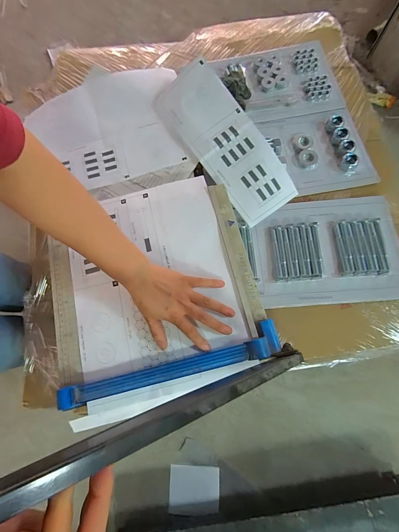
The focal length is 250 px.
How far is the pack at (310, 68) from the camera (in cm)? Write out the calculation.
Endpoints: (303, 49), (323, 100)
Real size ≈ 14.0 cm
Size in pixels = √((323 − 303)² + (100 − 49)²) = 55 px
Distance = focal length × real size / size in pixels = 250 × 14.0 / 55 = 63.6 cm
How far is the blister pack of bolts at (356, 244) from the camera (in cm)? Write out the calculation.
Endpoints: (334, 247), (385, 247)
Real size ≈ 10.2 cm
Size in pixels = 385 − 334 = 51 px
Distance = focal length × real size / size in pixels = 250 × 10.2 / 51 = 50.0 cm
